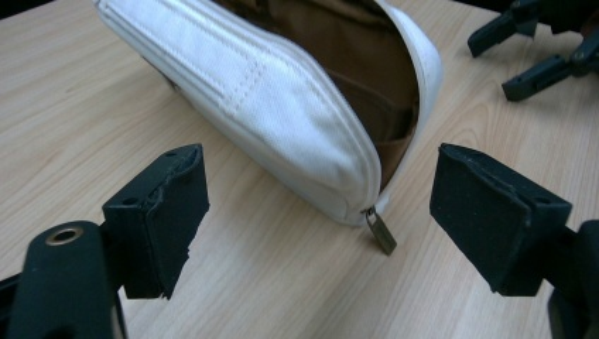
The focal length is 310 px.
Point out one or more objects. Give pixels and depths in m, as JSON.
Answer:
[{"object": "pouch", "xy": [283, 99], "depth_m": 0.110}]

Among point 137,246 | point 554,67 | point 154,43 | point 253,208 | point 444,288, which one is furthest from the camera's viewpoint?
point 554,67

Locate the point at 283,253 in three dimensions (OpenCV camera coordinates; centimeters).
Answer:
(-0.9, 4.8, 17.6)

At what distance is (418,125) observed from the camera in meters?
0.141

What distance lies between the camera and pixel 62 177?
0.209m

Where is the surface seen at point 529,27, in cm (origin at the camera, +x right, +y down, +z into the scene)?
(20.7, -12.9, 27.5)

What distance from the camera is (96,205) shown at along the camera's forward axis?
19.5 cm

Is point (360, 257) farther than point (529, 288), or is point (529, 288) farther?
point (360, 257)

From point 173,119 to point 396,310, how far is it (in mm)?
209

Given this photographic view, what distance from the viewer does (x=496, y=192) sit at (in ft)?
0.239

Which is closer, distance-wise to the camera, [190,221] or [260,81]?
[190,221]

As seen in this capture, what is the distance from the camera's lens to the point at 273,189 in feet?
0.666

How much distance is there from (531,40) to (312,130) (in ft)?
1.127

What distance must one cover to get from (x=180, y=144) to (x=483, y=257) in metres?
0.208

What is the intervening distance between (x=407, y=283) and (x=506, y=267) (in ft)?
0.333

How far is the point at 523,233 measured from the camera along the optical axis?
0.217 feet

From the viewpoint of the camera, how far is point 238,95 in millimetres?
115

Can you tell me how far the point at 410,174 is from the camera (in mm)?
209
